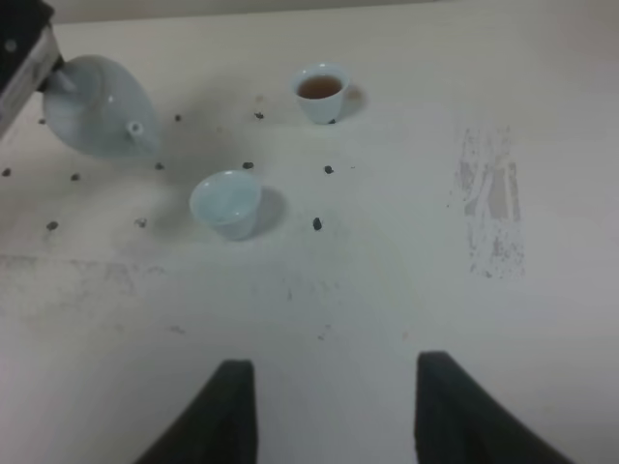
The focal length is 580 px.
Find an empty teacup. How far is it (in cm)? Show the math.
Location: (224, 200)
Edges: (200, 181), (257, 217)
Size in pixels = √((257 - 200)² + (217 - 181)²) = 67 px
Real size ≈ 5.5 cm
Depth = focal length × real size / size in pixels = 580 × 5.5 / 67 = 47.6 cm
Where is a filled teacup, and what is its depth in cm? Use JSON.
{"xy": [321, 88], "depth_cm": 56.6}
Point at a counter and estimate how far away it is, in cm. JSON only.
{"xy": [406, 291], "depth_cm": 43.3}
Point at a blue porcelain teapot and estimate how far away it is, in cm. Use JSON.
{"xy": [92, 111], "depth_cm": 41.2}
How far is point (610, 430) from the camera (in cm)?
34.7
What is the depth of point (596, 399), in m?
0.360
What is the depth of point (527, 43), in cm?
61.0
